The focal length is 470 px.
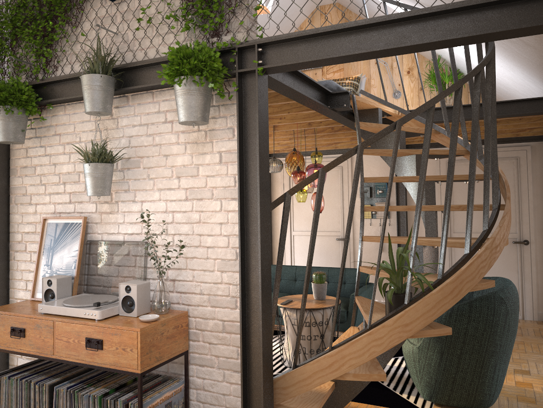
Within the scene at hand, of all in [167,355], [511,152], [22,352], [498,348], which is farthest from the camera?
[511,152]

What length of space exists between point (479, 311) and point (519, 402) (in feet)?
3.06

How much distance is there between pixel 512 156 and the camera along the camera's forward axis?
6338mm

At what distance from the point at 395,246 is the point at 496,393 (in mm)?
3522

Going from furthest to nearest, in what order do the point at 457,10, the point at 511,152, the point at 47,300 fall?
1. the point at 511,152
2. the point at 47,300
3. the point at 457,10

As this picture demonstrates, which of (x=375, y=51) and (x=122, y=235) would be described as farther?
(x=122, y=235)

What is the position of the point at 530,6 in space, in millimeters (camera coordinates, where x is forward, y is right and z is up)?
(2094, 1152, 791)

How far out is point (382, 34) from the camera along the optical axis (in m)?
2.37

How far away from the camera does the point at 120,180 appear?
3143 millimetres

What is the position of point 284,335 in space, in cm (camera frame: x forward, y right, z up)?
(569, 16, -183)

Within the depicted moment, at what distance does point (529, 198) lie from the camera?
6.24m

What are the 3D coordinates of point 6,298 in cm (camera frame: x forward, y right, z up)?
(357, -202, -87)

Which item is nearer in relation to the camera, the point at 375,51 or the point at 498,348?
the point at 375,51

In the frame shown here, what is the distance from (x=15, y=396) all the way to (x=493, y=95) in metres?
3.67

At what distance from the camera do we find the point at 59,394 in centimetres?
272

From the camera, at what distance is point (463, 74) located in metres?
6.13

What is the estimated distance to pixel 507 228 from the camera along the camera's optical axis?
3012mm

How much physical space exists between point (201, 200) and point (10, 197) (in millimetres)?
1746

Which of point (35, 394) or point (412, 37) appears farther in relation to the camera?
point (35, 394)

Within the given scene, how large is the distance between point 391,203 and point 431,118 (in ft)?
14.6

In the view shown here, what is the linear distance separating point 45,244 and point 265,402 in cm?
191

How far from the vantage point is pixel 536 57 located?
146 inches

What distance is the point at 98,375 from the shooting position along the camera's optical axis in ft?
9.57
